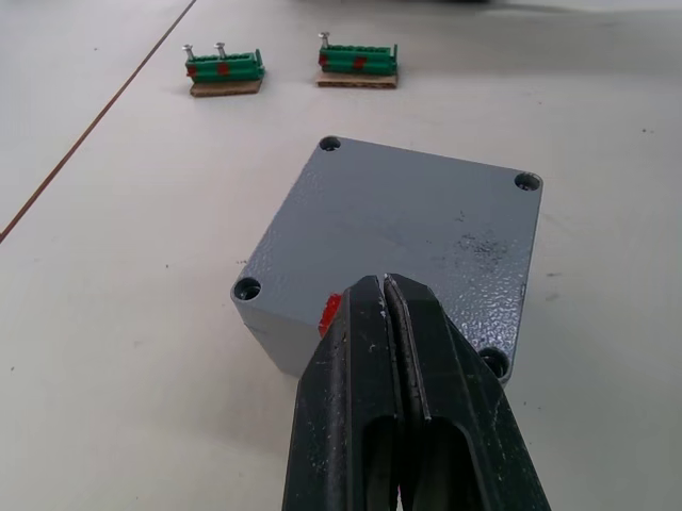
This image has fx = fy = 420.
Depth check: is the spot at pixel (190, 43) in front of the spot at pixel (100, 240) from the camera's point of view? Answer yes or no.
no

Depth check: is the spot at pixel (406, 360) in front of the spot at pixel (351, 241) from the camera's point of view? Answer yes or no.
yes

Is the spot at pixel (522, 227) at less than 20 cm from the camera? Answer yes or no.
yes

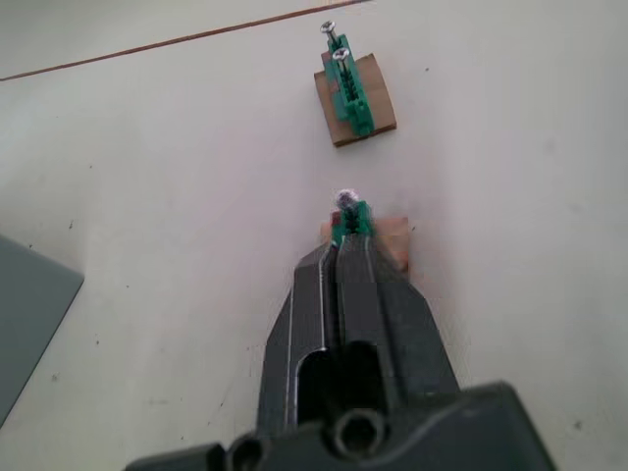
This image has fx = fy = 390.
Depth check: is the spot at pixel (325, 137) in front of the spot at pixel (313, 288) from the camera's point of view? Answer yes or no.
no

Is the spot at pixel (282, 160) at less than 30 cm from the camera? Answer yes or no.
yes

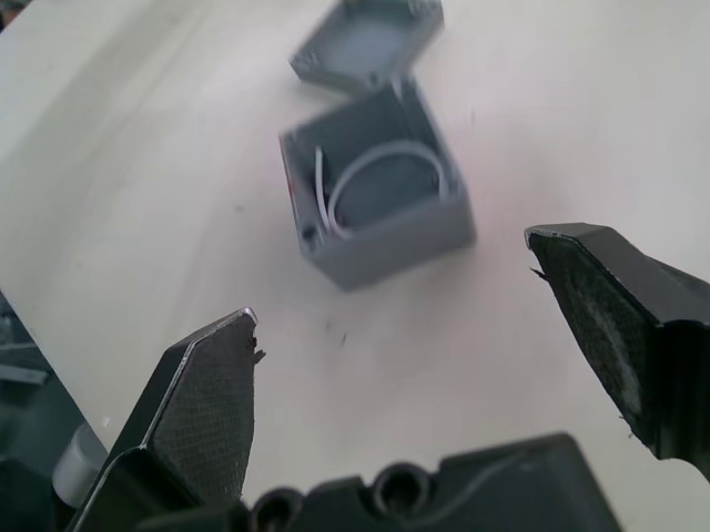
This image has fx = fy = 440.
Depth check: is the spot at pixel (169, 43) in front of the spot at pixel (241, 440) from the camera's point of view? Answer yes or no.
no

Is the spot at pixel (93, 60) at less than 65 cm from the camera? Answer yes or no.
yes

